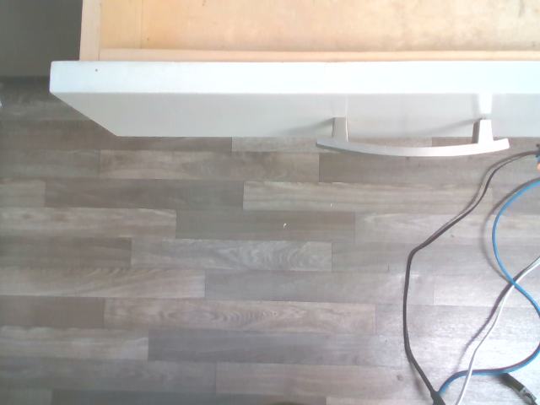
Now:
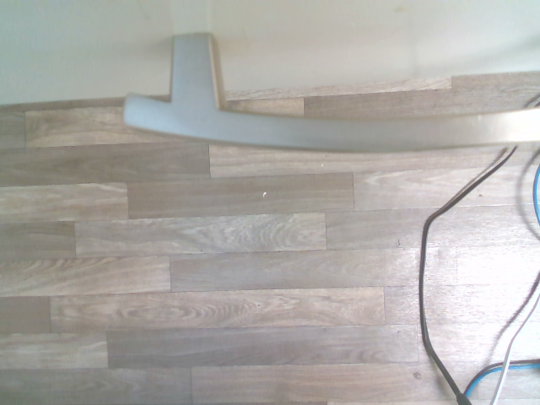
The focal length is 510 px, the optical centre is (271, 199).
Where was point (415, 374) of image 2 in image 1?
[398, 376]
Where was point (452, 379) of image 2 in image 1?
[428, 381]
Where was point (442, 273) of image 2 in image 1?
[421, 295]
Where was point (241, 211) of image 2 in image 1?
[265, 237]
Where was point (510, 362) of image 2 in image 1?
[473, 370]
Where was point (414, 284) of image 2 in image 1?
[399, 303]
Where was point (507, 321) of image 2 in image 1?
[472, 336]
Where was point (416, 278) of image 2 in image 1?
[401, 298]
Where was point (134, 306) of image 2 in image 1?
[174, 309]
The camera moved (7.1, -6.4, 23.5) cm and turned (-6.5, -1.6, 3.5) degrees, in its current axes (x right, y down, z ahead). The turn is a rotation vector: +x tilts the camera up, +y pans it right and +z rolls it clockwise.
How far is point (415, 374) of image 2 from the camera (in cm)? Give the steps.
Match in image 1: (398, 376)
Lens distortion: small
With the camera's turn undone = (398, 376) rotated by (6.5, 1.6, -3.5) degrees = (418, 306)
Disparity in y = 306 - 374 = -68 px
Pixels from centre = 306 - 199 = 107 px
Depth = (focal length × move down - pixels from centre × move ahead) / disparity = (510 × (-6.4) - 107 × 23.5) / (-68) = (-3264 - 2514.5) / (-68) = -5778.5 / (-68) = 85.0 cm
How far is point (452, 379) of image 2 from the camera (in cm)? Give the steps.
Match in image 1: (428, 381)
Lens distortion: small
With the camera's turn undone = (428, 381) rotated by (6.5, 1.6, -3.5) degrees = (447, 309)
Disparity in y = 309 - 379 = -70 px
Pixels from centre = 309 - 199 = 110 px
Depth = (focal length × move down - pixels from centre × move ahead) / disparity = (510 × (-6.4) - 110 × 23.5) / (-70) = (-3264 - 2585) / (-70) = -5849 / (-70) = 83.6 cm
